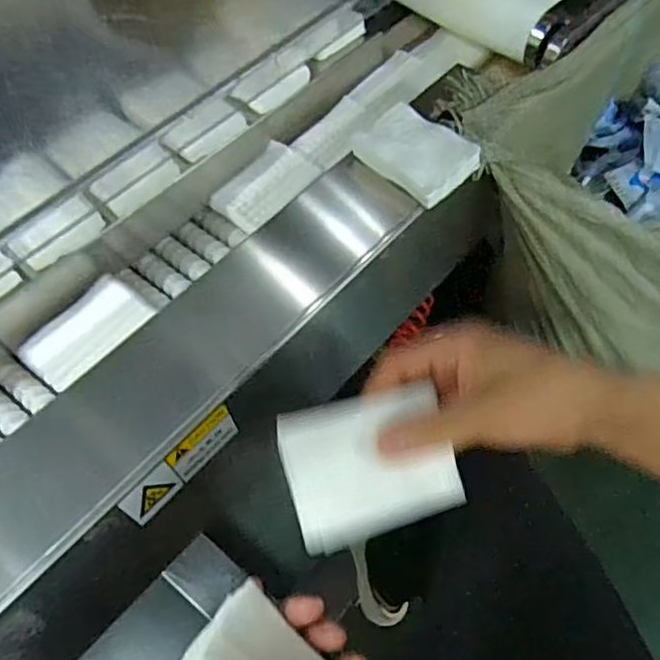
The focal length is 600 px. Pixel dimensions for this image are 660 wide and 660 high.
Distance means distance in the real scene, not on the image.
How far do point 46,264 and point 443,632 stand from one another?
53.3cm

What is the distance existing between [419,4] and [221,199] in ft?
1.155

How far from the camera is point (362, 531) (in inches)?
13.50

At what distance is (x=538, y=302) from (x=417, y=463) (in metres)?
0.474

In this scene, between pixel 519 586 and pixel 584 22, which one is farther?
pixel 584 22

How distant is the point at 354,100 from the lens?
0.695 meters

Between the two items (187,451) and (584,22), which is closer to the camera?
(187,451)

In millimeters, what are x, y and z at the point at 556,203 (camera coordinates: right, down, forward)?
(242, -131, 635)

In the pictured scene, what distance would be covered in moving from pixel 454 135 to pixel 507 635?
51.4 cm

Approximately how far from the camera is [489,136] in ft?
1.936

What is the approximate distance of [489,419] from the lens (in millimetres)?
351

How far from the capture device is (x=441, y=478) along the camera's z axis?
1.161 feet

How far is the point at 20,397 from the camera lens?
544 millimetres

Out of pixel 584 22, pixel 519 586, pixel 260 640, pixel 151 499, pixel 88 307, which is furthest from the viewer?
pixel 584 22

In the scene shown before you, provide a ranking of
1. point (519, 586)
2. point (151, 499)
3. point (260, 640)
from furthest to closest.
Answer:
1. point (519, 586)
2. point (151, 499)
3. point (260, 640)

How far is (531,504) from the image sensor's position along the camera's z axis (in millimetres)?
639

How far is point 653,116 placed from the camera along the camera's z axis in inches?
35.10

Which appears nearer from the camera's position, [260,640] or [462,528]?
[260,640]

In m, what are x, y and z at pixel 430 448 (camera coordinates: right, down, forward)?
(0.062, 0.074, 0.357)

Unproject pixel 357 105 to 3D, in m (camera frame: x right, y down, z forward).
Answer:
(0.034, -0.239, 0.686)

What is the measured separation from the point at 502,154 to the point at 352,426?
362mm

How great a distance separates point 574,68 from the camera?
2.194 ft

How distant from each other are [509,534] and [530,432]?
352 mm
